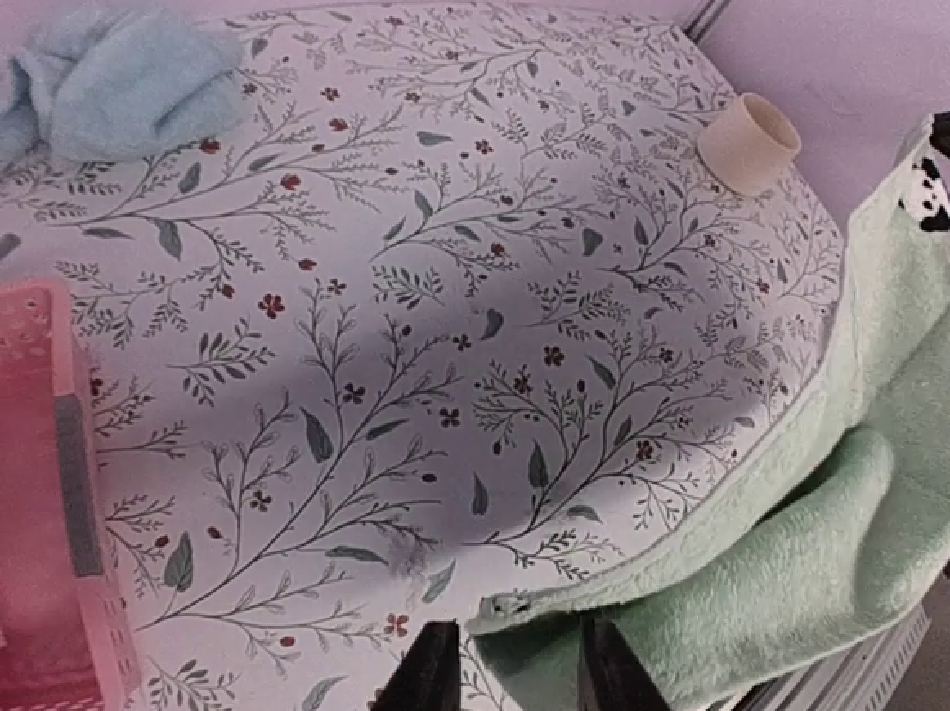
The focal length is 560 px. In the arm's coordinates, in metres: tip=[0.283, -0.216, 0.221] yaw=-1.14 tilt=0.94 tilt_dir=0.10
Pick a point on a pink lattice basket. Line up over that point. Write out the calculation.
Pink lattice basket: pixel (82, 667)
Going straight down, the gripper lands at: (356, 607)
Error right in the image ≈ -0.154 m
Error up in the image ≈ -0.055 m
Image right, in the arm's axes = (cos(yaw), sin(yaw)) = (cos(-1.14), sin(-1.14)) = (0.418, -0.909)
Image up, in the arm's axes = (-sin(yaw), cos(yaw)) = (0.909, 0.418)
Move = error right × image right + error up × image up = -0.154 × (0.418, -0.909) + (-0.055) × (0.909, 0.418) = (-0.114, 0.117) m
New position = tip + move = (0.283, -0.216) + (-0.114, 0.117) = (0.169, -0.099) m
Length of the move = √((-0.114)² + 0.117²) = 0.163 m
Already lined up (within 0.02 m)? 0.163 ≥ 0.02, so no
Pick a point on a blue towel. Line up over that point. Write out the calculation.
Blue towel: pixel (115, 84)
Going straight down, the gripper lands at: (356, 607)
Error right in the image ≈ -0.218 m
Error up in the image ≈ 0.289 m
Image right, in the arm's axes = (cos(yaw), sin(yaw)) = (cos(-1.14), sin(-1.14)) = (0.418, -0.909)
Image up, in the arm's axes = (-sin(yaw), cos(yaw)) = (0.909, 0.418)
Move = error right × image right + error up × image up = -0.218 × (0.418, -0.909) + 0.289 × (0.909, 0.418) = (0.172, 0.319) m
New position = tip + move = (0.283, -0.216) + (0.172, 0.319) = (0.455, 0.103) m
Length of the move = √(0.172² + 0.319²) = 0.362 m
Already lined up (within 0.02 m)? 0.362 ≥ 0.02, so no
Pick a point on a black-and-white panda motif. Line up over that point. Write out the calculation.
Black-and-white panda motif: pixel (924, 198)
Going straight down, the gripper lands at: (356, 607)
Error right in the image ≈ 0.275 m
Error up in the image ≈ 0.215 m
Image right, in the arm's axes = (cos(yaw), sin(yaw)) = (cos(-1.14), sin(-1.14)) = (0.418, -0.909)
Image up, in the arm's axes = (-sin(yaw), cos(yaw)) = (0.909, 0.418)
Move = error right × image right + error up × image up = 0.275 × (0.418, -0.909) + 0.215 × (0.909, 0.418) = (0.310, -0.160) m
New position = tip + move = (0.283, -0.216) + (0.310, -0.160) = (0.593, -0.376) m
Length of the move = √(0.310² + (-0.160)²) = 0.349 m
Already lined up (within 0.02 m)? 0.349 ≥ 0.02, so no
